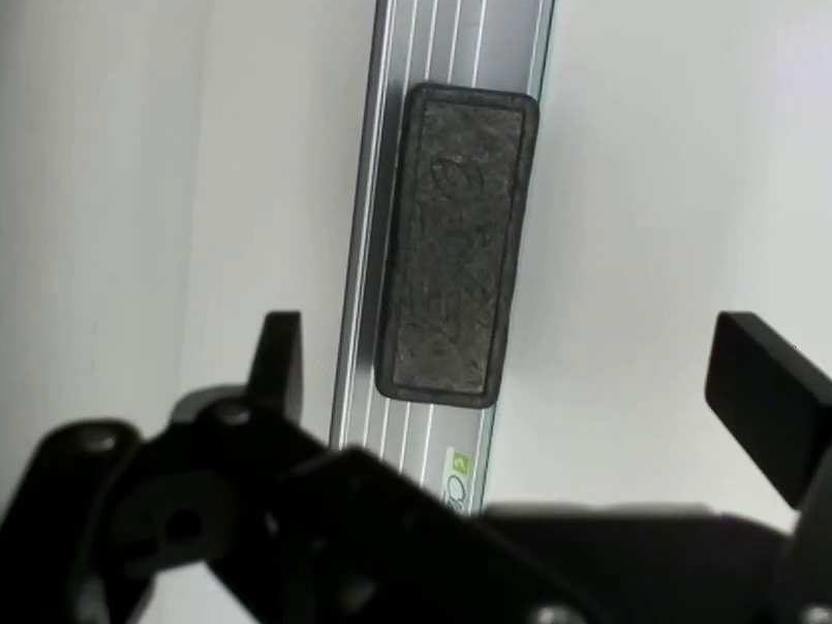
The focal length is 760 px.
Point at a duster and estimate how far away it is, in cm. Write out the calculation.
Position in the image: (459, 246)
Opposite edges: (432, 403), (474, 89)
Size in pixels = √((474 - 432)² + (403 - 89)²) = 317 px
Real size ≈ 13.3 cm
Depth = focal length × real size / size in pixels = 760 × 13.3 / 317 = 31.9 cm
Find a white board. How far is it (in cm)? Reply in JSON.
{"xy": [655, 191], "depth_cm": 31.4}
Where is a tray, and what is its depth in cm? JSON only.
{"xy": [459, 26], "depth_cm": 33.5}
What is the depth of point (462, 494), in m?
0.377
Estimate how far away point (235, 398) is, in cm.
11.8
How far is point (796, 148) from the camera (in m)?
0.276
